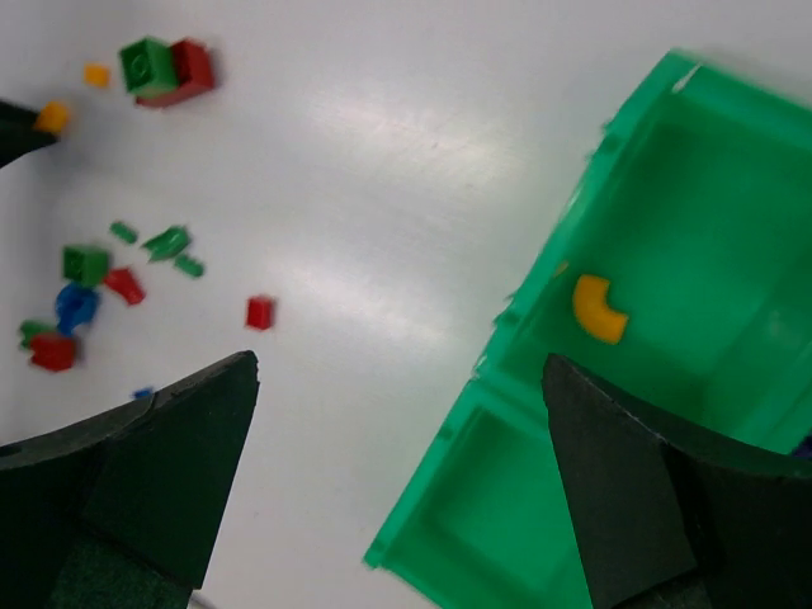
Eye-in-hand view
Q1. Which way, and how far, should the hand shift sideways to be centered on the bright green plastic tray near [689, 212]? Report lengths in mm. A rough figure will do. Use a full sentence.
A1. Measured left/right from the fingertips, the bright green plastic tray sits 154mm to the right.

Q2. Along the approach direction, how far is the bright green plastic tray past the fingertips? Report lengths in mm. A rough figure will do. Use a full sentence.
A2. Along where the gripper points, the separation between its tips and the bright green plastic tray is 131mm.

